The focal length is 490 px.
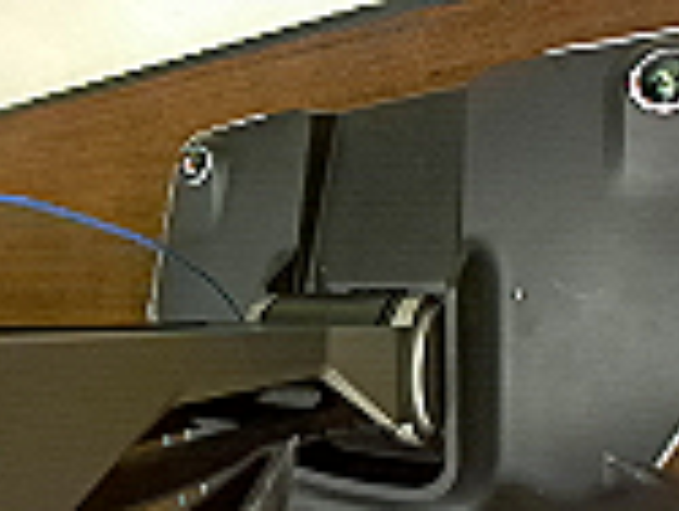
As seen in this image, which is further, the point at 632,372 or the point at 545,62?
the point at 545,62

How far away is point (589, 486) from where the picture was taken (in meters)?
0.356

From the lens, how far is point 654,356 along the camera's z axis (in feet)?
1.182

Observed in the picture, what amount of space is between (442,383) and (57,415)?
29.6cm

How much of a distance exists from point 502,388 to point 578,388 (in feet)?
0.195

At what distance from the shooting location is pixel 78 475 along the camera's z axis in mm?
165

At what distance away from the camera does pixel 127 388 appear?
184 mm

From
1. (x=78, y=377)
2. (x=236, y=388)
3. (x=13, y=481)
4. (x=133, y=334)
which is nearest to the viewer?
(x=13, y=481)

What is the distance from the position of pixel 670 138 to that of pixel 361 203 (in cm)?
30.8

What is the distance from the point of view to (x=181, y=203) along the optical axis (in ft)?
2.215

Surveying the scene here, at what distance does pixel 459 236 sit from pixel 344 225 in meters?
0.143

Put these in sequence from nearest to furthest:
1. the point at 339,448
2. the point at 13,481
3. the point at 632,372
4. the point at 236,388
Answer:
the point at 13,481
the point at 236,388
the point at 632,372
the point at 339,448

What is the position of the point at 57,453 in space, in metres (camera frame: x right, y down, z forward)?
(-0.087, 0.062, 0.158)

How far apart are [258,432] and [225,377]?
6.9 centimetres

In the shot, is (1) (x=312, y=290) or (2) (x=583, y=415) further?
(1) (x=312, y=290)

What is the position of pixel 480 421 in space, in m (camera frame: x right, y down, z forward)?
(0.120, 0.140, 0.407)

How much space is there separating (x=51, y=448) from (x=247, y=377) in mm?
99

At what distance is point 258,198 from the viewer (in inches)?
23.78

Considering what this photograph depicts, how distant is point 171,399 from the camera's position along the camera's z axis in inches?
7.93

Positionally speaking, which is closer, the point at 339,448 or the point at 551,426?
the point at 551,426

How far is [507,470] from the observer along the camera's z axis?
392 mm

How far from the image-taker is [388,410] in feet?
1.151

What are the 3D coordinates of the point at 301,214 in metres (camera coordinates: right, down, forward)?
(-0.042, -0.047, 0.565)
